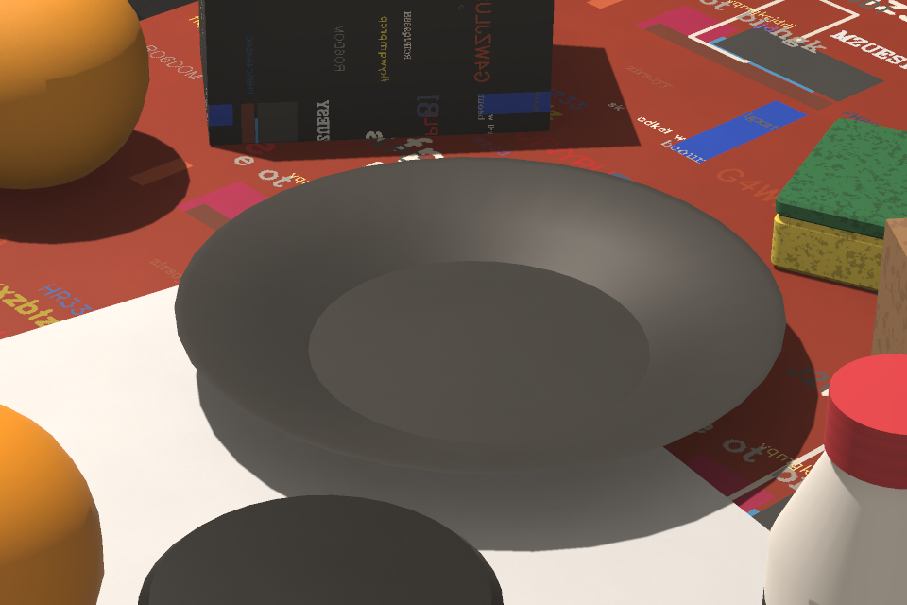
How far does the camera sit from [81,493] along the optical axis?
2.165 feet

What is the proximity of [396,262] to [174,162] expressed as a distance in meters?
0.104

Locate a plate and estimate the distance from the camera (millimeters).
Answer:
(480, 315), 830 millimeters

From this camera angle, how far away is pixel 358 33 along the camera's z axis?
91.4 centimetres

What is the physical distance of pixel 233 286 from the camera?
2.692 feet

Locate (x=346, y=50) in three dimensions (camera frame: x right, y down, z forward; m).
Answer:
(-0.035, -0.082, 0.916)

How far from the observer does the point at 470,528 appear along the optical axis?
0.745 m

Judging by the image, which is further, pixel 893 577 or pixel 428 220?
pixel 428 220

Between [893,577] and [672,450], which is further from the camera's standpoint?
[672,450]

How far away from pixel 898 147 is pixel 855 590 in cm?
33.4

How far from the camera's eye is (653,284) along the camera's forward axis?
837mm

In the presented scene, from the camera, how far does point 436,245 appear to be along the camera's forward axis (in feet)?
2.818

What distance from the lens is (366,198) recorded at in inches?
34.06

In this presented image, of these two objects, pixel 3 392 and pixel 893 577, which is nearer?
pixel 893 577

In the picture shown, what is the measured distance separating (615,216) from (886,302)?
0.135m

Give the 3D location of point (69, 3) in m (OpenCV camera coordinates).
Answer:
(-0.117, -0.091, 0.865)

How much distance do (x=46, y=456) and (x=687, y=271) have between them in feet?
0.812

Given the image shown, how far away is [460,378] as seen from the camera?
800 mm
